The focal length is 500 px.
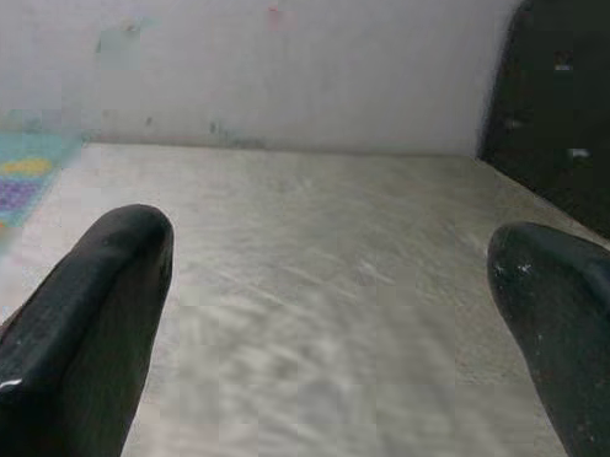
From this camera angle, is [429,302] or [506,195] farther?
[506,195]

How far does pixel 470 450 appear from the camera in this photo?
57.2 centimetres

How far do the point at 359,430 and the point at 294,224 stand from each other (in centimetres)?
51.6

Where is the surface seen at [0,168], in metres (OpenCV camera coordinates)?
(-0.680, -0.134, 1.101)

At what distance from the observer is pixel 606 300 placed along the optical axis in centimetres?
6.9

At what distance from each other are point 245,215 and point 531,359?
96.2 centimetres

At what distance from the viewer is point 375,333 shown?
2.433 feet

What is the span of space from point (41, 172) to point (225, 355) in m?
0.73

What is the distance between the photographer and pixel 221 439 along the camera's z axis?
54.8 cm

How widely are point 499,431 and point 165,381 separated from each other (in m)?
0.41

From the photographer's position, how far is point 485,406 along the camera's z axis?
63.6cm

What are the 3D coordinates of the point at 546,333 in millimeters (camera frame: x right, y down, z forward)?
(40, 17, 84)

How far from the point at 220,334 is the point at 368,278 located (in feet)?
0.96

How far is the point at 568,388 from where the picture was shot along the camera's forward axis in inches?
3.11

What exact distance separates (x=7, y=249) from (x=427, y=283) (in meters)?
0.72

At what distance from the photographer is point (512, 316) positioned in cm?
9.6

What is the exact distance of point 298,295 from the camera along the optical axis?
2.643 ft

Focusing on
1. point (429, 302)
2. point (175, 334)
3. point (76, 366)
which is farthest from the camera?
point (429, 302)

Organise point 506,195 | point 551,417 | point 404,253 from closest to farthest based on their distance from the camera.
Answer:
point 551,417, point 404,253, point 506,195

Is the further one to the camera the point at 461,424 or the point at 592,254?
the point at 461,424

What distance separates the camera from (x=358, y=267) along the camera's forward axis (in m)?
0.91

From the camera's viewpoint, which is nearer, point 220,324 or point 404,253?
point 220,324

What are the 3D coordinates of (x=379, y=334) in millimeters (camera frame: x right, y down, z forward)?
(109, 155, 739)
